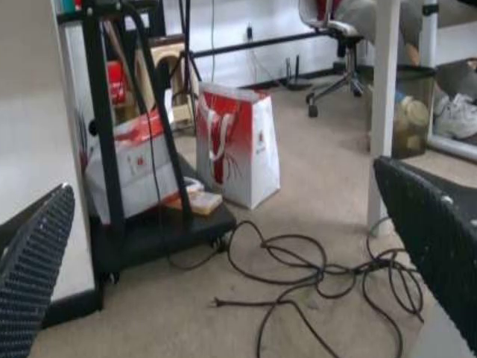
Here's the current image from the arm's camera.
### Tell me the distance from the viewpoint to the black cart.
It's 991 mm away.

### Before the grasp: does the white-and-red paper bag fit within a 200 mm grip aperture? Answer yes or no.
No.

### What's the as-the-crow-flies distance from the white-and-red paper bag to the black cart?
It's about 473 mm.

